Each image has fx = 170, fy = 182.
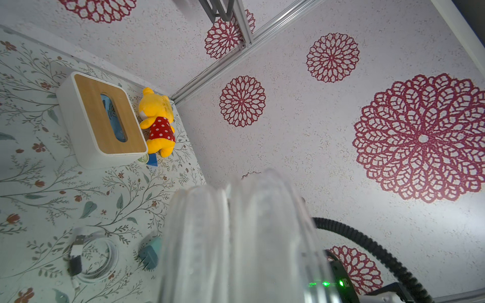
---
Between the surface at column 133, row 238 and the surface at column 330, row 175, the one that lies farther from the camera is the surface at column 330, row 175.
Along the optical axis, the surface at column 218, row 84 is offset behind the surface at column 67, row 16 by 0.407 meters.
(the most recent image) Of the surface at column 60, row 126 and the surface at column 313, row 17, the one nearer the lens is the surface at column 60, row 126.
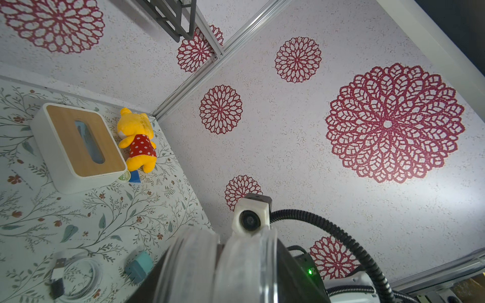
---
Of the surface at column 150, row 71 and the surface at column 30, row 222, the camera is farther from the surface at column 150, row 71.
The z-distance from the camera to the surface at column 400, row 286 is 0.596 meters.
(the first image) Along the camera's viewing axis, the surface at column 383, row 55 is 0.580 meters out.
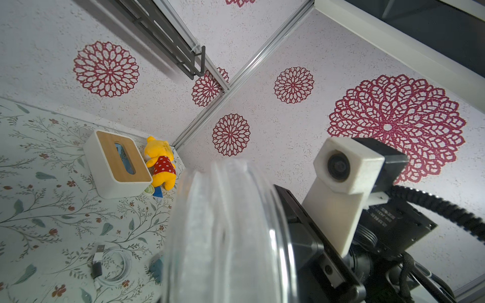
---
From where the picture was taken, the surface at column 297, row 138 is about 0.753 meters away.
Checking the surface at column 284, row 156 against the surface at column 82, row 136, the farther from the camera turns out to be the surface at column 284, row 156.
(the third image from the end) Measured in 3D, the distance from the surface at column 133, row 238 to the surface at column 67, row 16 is 0.471 meters.
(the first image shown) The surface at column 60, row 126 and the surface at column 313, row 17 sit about 0.830 meters from each other.
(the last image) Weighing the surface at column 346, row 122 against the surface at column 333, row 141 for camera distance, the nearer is the surface at column 333, row 141.
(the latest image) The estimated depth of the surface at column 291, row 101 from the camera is 0.781 meters.
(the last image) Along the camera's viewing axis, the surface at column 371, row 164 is 0.108 meters out.
